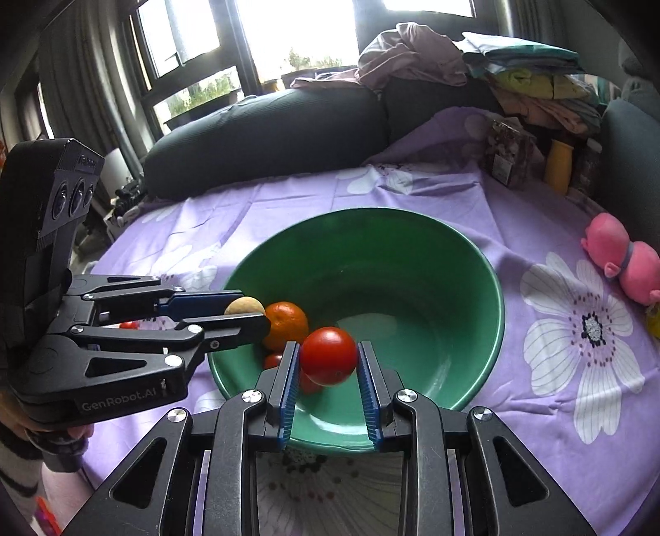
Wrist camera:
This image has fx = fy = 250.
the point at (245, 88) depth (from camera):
91 centimeters
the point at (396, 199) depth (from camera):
35 centimeters
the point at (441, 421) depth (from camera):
6 centimeters
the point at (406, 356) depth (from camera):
20 centimeters
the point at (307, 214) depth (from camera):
39 centimeters
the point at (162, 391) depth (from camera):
7 centimeters
